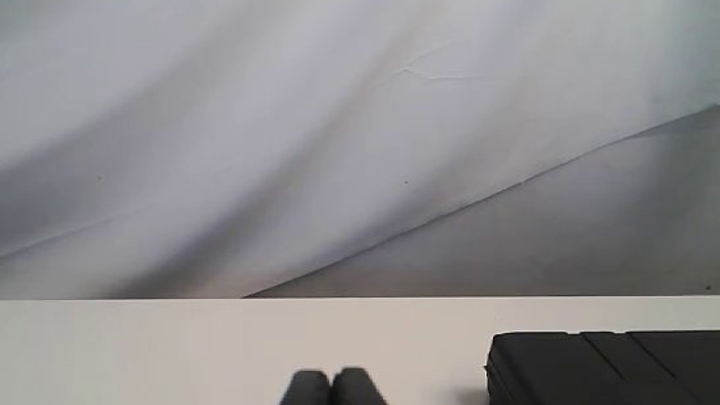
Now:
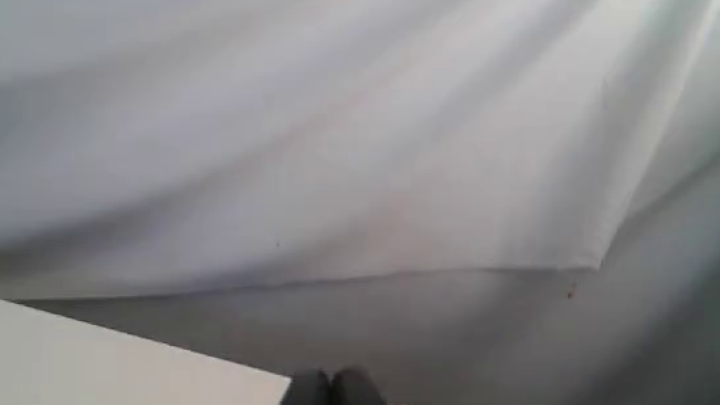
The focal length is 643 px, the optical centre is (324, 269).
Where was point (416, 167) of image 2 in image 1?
[523, 50]
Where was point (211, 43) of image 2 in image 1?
[279, 6]
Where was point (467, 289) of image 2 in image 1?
[624, 162]
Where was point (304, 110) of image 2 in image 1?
[388, 36]
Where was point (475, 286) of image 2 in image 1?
[632, 156]
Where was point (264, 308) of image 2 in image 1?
[414, 252]
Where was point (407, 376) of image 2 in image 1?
[588, 278]
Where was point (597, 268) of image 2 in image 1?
out of view
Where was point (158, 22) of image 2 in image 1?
[225, 6]
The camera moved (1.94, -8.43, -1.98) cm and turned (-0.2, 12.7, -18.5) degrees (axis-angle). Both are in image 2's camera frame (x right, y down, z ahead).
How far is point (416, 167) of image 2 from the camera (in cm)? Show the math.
Match in image 1: (523, 50)
Lens distortion: small
Without the rotation = (523, 50) rotated by (0.2, -12.7, 18.5) degrees = (433, 108)
Disparity in y = 108 - 167 = -59 px
Pixels from centre = 108 - 269 = -161 px
Depth = (focal length * move down - pixels from centre * move ahead) / disparity = (643 * (-8.43) - (-161) * (-1.98)) / (-59) = (-5420.49 - 318.78) / (-59) = -5739.27 / (-59) = 97.3 cm
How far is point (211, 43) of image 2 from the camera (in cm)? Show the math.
Match in image 1: (279, 6)
Lens distortion: small
Without the rotation = (279, 6) rotated by (0.2, -12.7, 18.5) degrees = (224, -27)
Disparity in y = -27 - 43 = -70 px
Pixels from centre = -27 - 269 = -296 px
Depth = (focal length * move down - pixels from centre * move ahead) / disparity = (643 * (-8.43) - (-296) * (-1.98)) / (-70) = (-5420.49 - 586.08) / (-70) = -6006.57 / (-70) = 85.8 cm
